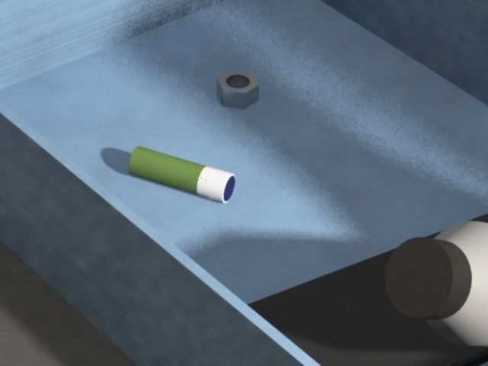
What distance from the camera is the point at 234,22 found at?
930 millimetres

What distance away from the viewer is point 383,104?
2.858 ft

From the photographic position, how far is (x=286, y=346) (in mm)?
617

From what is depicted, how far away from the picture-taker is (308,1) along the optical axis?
95.0cm

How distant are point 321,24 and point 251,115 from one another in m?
0.097

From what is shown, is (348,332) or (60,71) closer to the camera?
(348,332)

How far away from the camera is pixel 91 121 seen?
85.1 cm

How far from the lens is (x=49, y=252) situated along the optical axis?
74.2 cm

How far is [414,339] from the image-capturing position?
717 millimetres

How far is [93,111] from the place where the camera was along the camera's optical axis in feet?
2.814

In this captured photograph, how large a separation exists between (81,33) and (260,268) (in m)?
0.194

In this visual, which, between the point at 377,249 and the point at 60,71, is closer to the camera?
the point at 377,249

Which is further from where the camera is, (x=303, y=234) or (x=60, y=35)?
(x=60, y=35)

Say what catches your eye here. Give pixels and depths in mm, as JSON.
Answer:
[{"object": "nut", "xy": [237, 89], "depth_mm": 859}]

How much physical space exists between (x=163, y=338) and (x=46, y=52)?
242 millimetres

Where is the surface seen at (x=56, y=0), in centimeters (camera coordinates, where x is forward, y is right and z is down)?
(86.6, -9.5, -9.3)

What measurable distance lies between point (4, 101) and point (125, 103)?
0.061 meters

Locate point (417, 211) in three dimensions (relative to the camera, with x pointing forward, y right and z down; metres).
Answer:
(0.801, 0.082, 0.013)
